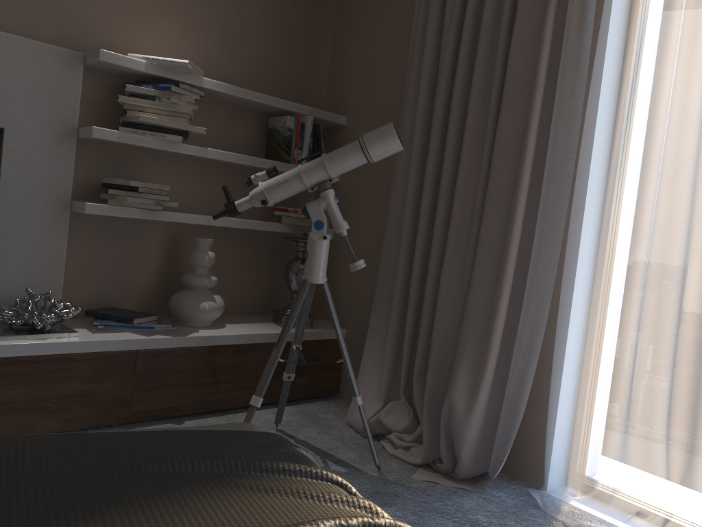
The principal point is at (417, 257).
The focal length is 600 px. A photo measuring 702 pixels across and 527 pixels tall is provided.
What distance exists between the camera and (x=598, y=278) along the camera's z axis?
2.25 m

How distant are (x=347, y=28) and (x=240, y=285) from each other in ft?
5.30

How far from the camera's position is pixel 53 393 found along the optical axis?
7.81ft

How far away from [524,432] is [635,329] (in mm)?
672

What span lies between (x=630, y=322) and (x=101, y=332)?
86.4 inches

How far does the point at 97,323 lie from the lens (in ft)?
8.69

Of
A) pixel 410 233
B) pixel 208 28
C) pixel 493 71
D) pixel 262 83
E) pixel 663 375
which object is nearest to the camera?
pixel 663 375

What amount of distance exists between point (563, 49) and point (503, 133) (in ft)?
1.28

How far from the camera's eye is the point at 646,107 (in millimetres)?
2154

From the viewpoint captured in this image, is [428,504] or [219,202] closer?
[428,504]

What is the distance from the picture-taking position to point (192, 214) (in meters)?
2.92

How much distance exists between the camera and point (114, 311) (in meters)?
2.81

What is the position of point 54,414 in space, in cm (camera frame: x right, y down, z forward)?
(-144, 62, 239)

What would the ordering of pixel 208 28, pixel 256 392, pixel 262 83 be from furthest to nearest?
pixel 262 83 > pixel 208 28 > pixel 256 392

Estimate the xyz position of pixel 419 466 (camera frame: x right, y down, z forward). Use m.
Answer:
(0.01, 0.89, 2.56)

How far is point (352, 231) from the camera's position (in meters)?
3.41

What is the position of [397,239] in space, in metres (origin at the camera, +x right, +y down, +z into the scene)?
(-0.10, -0.09, 2.99)

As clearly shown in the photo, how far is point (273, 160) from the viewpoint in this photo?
10.8ft

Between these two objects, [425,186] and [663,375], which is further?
[425,186]

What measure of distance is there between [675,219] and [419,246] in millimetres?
1122

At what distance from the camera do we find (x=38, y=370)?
233 cm

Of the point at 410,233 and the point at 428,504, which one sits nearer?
the point at 428,504

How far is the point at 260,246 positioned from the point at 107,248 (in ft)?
2.68
